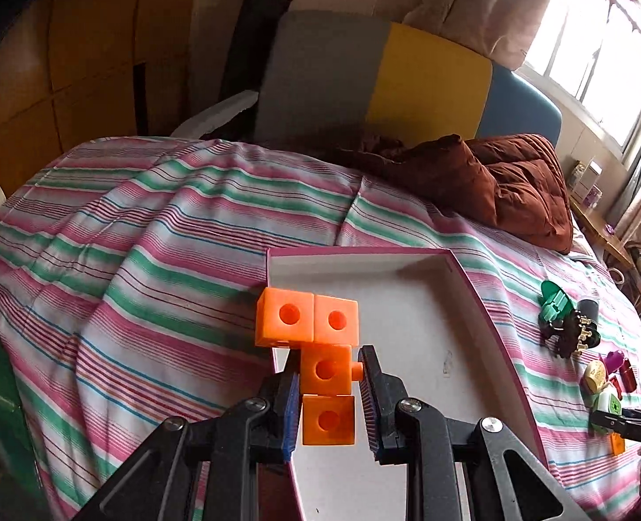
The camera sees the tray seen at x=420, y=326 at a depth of 23 cm.
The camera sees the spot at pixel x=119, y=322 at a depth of 18 cm.
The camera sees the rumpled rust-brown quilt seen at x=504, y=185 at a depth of 42 cm.
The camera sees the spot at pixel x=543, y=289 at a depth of 30 cm.
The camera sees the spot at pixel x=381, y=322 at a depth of 22 cm.
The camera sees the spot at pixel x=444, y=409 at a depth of 17 cm.
